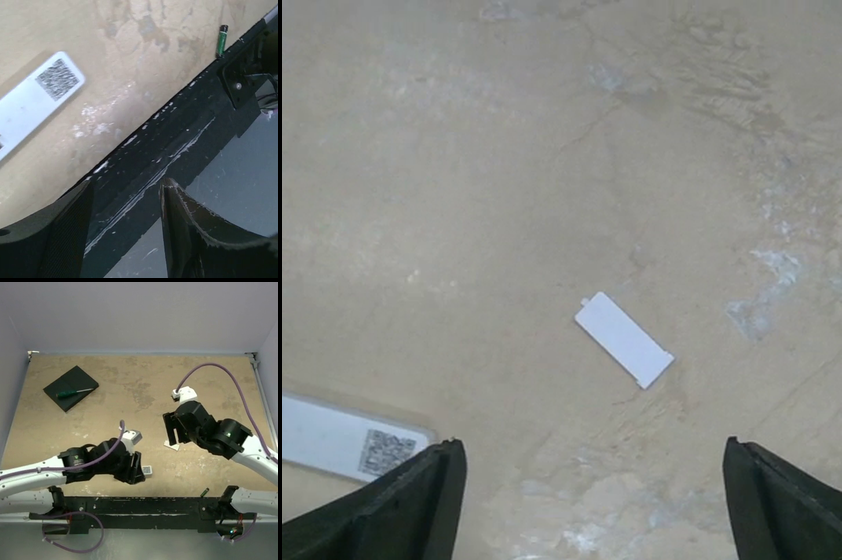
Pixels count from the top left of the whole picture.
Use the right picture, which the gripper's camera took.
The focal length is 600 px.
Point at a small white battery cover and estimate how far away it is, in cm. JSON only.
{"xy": [623, 340], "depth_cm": 36.2}
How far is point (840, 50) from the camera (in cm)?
37.2
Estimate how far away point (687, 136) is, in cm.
36.9
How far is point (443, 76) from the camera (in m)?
0.369
